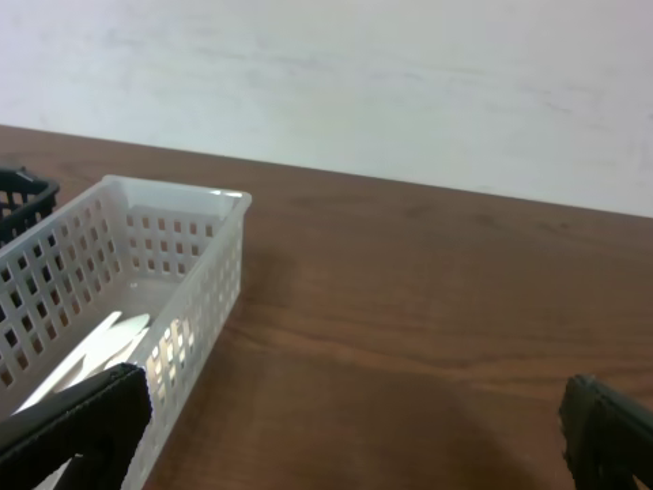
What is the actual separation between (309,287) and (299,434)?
0.480 feet

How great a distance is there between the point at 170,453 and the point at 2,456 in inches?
8.73

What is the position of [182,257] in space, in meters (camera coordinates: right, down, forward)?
(-0.119, 0.011, 0.376)

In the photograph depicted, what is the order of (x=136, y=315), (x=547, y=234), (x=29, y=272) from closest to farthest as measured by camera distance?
(x=29, y=272), (x=136, y=315), (x=547, y=234)

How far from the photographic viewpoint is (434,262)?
444 mm

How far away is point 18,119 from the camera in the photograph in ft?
2.229

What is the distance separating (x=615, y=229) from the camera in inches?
20.89

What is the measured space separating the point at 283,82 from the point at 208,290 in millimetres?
362

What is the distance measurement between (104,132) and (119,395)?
66.7 centimetres

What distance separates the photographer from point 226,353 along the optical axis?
0.329 m

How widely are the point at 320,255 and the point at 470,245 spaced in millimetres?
167

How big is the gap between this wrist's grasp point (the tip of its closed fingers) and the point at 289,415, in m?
0.208

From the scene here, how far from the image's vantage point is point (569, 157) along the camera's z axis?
1.784 feet

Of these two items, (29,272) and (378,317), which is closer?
(29,272)

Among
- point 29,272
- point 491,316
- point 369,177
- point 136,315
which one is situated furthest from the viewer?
point 369,177

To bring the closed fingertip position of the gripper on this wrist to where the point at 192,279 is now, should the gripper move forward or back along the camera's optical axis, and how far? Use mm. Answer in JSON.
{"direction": "forward", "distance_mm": 166}

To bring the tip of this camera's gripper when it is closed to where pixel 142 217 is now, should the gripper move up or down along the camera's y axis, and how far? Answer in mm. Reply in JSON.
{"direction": "up", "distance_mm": 57}

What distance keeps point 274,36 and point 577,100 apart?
37.4cm

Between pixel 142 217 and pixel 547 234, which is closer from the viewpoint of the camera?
pixel 142 217

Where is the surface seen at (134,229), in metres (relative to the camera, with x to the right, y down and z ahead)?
(-0.157, -0.013, 0.370)

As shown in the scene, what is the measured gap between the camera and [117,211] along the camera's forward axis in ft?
1.181

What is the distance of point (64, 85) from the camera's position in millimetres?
634

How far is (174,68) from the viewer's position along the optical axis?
0.589 meters

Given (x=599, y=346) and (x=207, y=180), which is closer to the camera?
(x=599, y=346)

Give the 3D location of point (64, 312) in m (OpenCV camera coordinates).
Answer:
(-0.188, 0.048, 0.327)

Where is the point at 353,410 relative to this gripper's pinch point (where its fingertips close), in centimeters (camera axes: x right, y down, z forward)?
(1.3, 7.5, 19.7)

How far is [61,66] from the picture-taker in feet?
2.031
